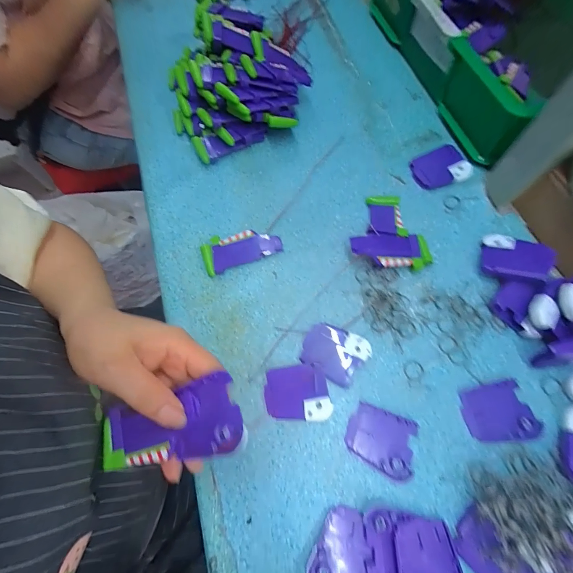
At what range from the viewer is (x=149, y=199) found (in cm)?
37.7

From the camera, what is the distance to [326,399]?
0.282 m

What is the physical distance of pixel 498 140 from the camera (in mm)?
331

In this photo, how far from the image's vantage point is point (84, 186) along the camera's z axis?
0.798 meters

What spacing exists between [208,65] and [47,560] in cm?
49.4

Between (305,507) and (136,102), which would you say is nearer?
(305,507)

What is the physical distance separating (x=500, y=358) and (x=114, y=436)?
1.149 ft

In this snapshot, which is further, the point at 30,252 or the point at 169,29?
the point at 169,29

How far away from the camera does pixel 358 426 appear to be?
282 millimetres

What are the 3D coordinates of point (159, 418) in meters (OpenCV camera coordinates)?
(-0.085, 0.089, 0.201)

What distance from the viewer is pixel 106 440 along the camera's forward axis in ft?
0.743

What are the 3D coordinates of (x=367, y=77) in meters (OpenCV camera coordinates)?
(0.115, -0.297, 0.427)

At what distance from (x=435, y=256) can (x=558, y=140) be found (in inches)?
5.58

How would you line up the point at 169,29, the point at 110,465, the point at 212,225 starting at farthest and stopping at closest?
1. the point at 169,29
2. the point at 212,225
3. the point at 110,465

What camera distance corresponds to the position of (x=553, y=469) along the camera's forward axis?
10.01 inches

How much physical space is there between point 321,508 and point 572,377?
261 millimetres

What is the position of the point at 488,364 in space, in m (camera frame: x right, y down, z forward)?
(0.198, 0.076, 0.294)

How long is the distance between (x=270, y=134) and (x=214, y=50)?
0.410 ft

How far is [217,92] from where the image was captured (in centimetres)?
35.6

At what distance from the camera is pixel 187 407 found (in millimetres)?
207

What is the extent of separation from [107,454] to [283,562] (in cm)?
17.0

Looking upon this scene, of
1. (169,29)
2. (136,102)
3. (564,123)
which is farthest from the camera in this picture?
(169,29)

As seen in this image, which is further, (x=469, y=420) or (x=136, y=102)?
(x=136, y=102)
